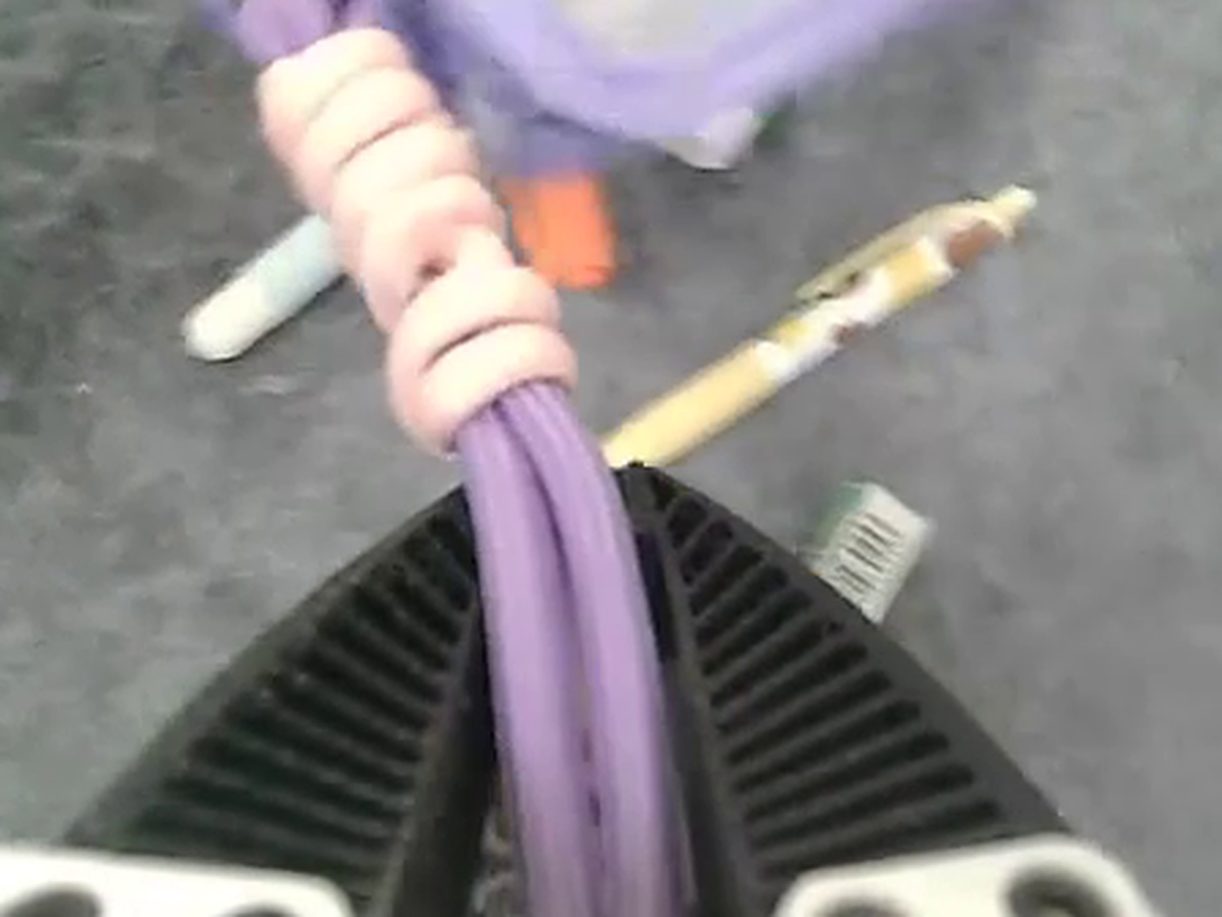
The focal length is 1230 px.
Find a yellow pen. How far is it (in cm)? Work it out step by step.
Location: (819, 328)
Edge pixels: (799, 293), (837, 350)
Apparent size = sqrt((837 - 799)**2 + (350 - 293)**2) = 69 px
Actual size ~ 1.6 cm
Distance from the camera = focal length * actual size / apparent size = 1230 * 1.6 / 69 = 28.5 cm
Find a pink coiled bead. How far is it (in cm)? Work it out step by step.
Location: (410, 227)
Edge pixels: (346, 262), (491, 193)
Apparent size = sqrt((491 - 346)**2 + (262 - 193)**2) = 161 px
Actual size ~ 1.6 cm
Distance from the camera = focal length * actual size / apparent size = 1230 * 1.6 / 161 = 12.2 cm
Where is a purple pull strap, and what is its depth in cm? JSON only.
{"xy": [538, 443], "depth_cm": 11.0}
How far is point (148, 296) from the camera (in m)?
0.238
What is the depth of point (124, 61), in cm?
24.4
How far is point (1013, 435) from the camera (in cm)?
28.0
